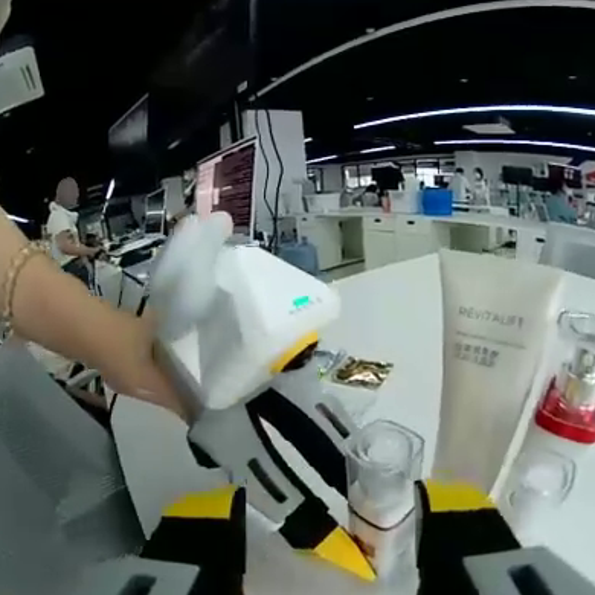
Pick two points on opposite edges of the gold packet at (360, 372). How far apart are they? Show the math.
Real size ≈ 6.2 cm
Opposite edges: (339, 368), (385, 377)
Size in pixels = √((385 - 339)² + (377 - 368)²) = 47 px
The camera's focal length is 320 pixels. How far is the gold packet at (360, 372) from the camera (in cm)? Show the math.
Depth = focal length · real size / size in pixels = 320 · 6.2 / 47 = 42.2 cm
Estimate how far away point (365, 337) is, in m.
0.50
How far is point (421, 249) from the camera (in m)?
2.66
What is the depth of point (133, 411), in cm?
35.9
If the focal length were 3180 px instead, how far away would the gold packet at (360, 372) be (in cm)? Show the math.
Depth = focal length · real size / size in pixels = 3180 · 6.2 / 47 = 419.5 cm
